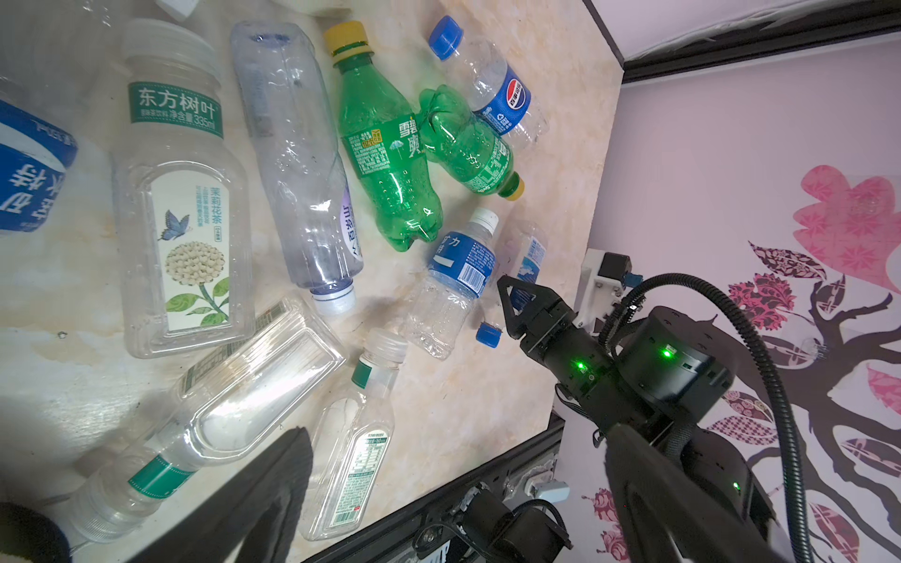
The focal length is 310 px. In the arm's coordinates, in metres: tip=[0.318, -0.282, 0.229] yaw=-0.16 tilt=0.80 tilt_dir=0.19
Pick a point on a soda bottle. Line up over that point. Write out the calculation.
Soda bottle: pixel (461, 141)
Going straight down, the gripper lands at: (258, 292)
Offset right in the image: about 0.164 m
Offset up in the image: about 0.114 m
Image right, in the arm's axes = (cos(yaw), sin(yaw)) = (cos(-0.16), sin(-0.16)) = (0.987, -0.159)
Image up, in the arm's axes = (-sin(yaw), cos(yaw)) = (0.159, 0.987)
Move = offset right * image right + offset up * image up = 0.164 * (0.987, -0.159) + 0.114 * (0.159, 0.987) = (0.180, 0.086) m
New position = tip + move = (0.318, -0.282) + (0.180, 0.086) = (0.498, -0.196) m
Distance to move = sqrt(0.180^2 + 0.086^2) = 0.199 m
Lined up before the move (within 0.02 m)? 0.199 >= 0.02, so no
